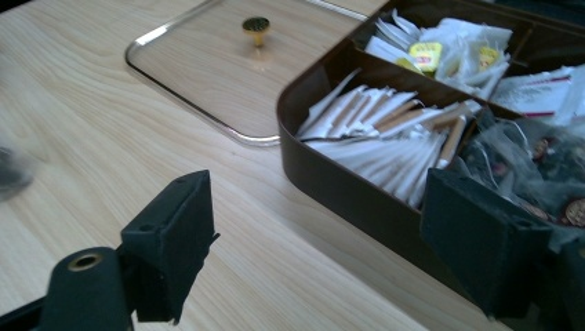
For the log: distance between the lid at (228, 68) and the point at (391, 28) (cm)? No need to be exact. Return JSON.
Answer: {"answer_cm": 18}
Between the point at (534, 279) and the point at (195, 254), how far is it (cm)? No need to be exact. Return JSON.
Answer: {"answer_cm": 8}
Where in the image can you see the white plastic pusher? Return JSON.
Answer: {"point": null}
